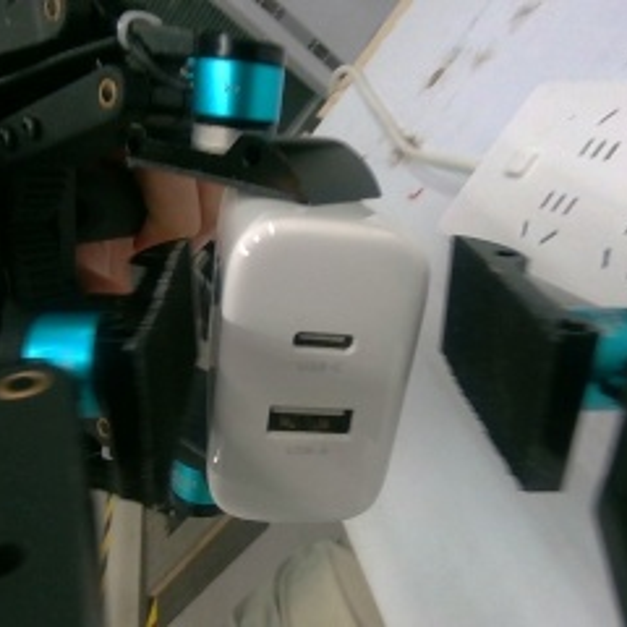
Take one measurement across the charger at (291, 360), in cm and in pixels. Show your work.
Physical size ≈ 2.8 cm
Endpoints: (214, 352), (409, 373)
Apparent size = √((409 − 214)² + (373 − 352)²) = 196 px
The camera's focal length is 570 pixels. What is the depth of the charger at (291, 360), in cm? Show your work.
Distance = focal length × physical size ÷ apparent size = 570 × 2.8 ÷ 196 = 8.1 cm
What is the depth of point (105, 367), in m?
0.078
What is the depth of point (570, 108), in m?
0.244
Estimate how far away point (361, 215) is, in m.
0.080
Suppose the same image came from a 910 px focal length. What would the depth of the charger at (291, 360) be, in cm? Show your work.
Distance = focal length × physical size ÷ apparent size = 910 × 2.8 ÷ 196 = 13.0 cm
